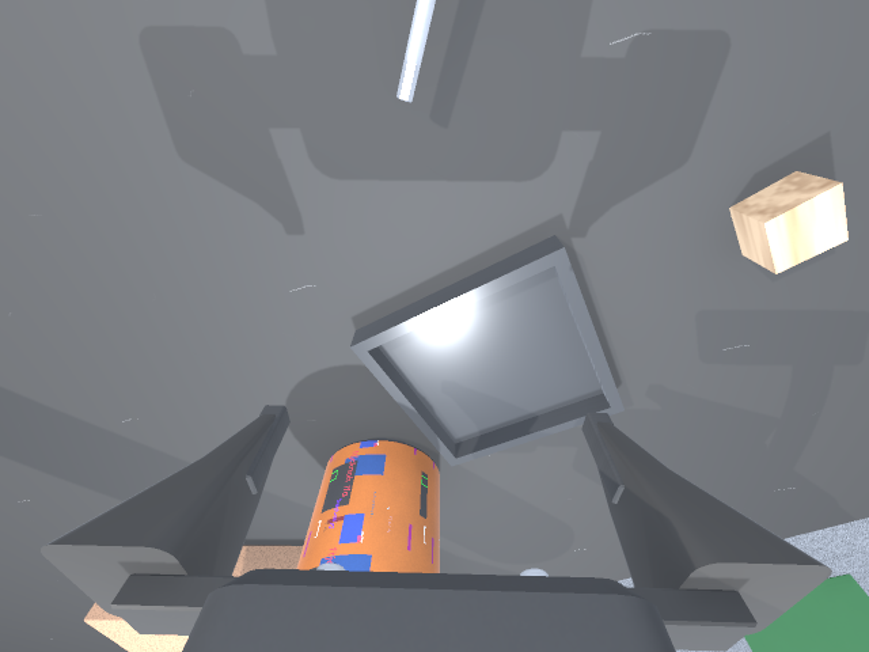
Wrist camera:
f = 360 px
<question>Compute the distance along the gripper's forward axis from the finger tips to the spot at pixel <553, 110>. Use a full sentence.</question>
<answer>Projected onto the approach axis, the distance from the fingertips to the spot at pixel <553, 110> comes to 6.2cm.</answer>
<question>How far are you from the spot at pixel <581, 29>? Measure from the fingertips. Use a full sentence.</question>
<answer>Distance from the claw tips to the spot at pixel <581, 29> is estimated at 13.0cm.</answer>
<question>Compute the lateral displacement of the spot at pixel <769, 296> from the center of the fingertips. Use a full sentence.</question>
<answer>In the left-right direction, the spot at pixel <769, 296> is displaced from the claw by 15.1cm right.</answer>
<question>fingertips—the can at <376, 511> distance? Use a full sentence.</question>
<answer>The can at <376, 511> sits 9.4cm from the gripper's fingertips.</answer>
<question>Is the block at <790, 220> beyond where the jaws end up after a 3cm advance along their pointing direction?</question>
<answer>yes</answer>
<question>is it lined up with the spot at pixel <553, 110> within 4.8cm or not</question>
<answer>no</answer>
